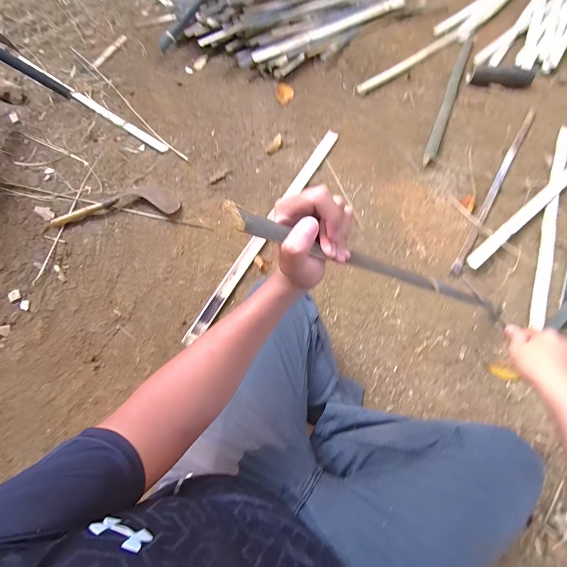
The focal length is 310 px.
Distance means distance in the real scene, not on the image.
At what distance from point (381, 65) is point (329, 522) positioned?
63.19 inches

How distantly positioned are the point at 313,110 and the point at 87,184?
86.6cm

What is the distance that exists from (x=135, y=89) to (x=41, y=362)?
1.113m

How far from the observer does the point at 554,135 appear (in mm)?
1182

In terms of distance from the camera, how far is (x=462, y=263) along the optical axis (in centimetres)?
89.2

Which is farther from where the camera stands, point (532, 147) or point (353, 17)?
point (353, 17)

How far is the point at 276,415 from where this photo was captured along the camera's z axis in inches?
21.10

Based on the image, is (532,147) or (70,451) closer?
(70,451)

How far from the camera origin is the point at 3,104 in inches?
46.31

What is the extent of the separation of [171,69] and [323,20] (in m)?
0.715

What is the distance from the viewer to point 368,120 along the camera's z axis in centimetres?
119.1

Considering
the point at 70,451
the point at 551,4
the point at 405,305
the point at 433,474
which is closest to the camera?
the point at 70,451

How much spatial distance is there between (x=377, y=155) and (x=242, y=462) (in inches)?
41.14

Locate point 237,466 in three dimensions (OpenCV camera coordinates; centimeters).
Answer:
(-7.2, 29.0, 48.6)

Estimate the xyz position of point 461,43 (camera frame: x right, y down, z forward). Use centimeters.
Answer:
(82.9, -111.5, 142.8)

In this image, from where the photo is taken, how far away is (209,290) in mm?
880

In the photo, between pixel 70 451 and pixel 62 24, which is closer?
pixel 70 451

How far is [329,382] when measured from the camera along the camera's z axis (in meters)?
0.646

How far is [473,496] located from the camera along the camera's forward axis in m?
0.476

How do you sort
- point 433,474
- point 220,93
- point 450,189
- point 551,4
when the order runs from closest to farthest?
point 433,474 → point 450,189 → point 220,93 → point 551,4

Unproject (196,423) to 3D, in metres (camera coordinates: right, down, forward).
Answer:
(-0.100, 0.162, 0.355)

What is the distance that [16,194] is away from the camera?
3.385 feet

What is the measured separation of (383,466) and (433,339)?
403 mm
